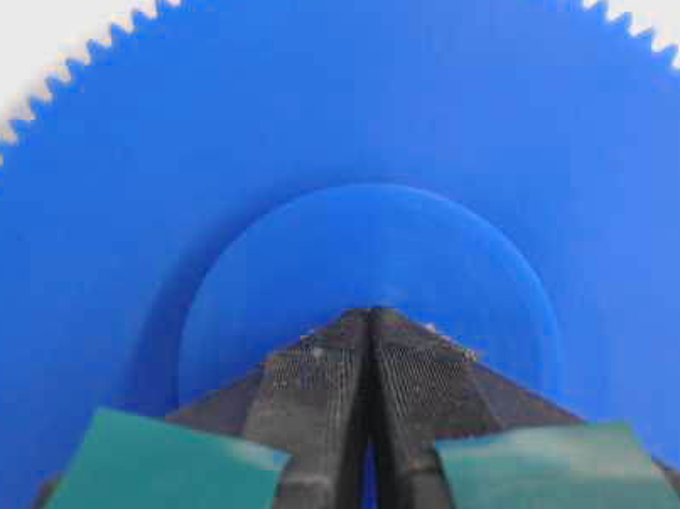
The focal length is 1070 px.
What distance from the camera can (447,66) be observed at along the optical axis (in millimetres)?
168

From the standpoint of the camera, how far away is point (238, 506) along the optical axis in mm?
78

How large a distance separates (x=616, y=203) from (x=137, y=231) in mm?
74

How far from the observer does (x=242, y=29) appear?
6.64 inches

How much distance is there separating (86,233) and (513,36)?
0.073 metres

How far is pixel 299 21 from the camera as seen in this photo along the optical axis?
16.9 centimetres

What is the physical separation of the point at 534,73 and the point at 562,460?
0.312 feet

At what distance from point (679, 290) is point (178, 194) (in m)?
0.078

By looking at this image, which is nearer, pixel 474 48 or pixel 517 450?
pixel 517 450

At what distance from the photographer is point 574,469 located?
0.083 meters

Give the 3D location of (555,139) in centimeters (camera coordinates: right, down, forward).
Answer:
(3.3, -1.8, 16.6)

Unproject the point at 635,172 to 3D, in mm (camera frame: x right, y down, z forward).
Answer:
(45, -13, 166)

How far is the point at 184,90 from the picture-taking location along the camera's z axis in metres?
0.168

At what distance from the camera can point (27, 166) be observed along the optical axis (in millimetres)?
168

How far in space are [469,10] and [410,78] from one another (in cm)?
1.4

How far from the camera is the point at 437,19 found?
0.168 meters

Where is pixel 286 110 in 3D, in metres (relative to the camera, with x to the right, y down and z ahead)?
(-0.008, -0.022, 0.167)

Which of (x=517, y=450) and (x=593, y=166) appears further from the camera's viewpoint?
(x=593, y=166)

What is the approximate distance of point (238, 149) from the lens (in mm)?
167

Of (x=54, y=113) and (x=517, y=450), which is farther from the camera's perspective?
(x=54, y=113)
